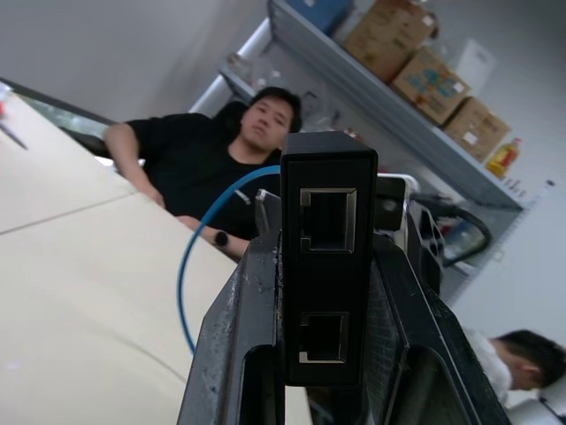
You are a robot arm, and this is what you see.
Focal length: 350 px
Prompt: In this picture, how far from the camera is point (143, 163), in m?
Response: Approximately 1.033 metres.

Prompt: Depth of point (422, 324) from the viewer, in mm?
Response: Approximately 63 millimetres.

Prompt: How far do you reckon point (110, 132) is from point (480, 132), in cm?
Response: Approximately 146.5 centimetres.

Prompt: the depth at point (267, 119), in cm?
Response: Approximately 112.6 centimetres.

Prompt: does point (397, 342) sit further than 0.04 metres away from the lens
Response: Yes.

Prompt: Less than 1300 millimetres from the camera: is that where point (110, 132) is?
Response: Yes.

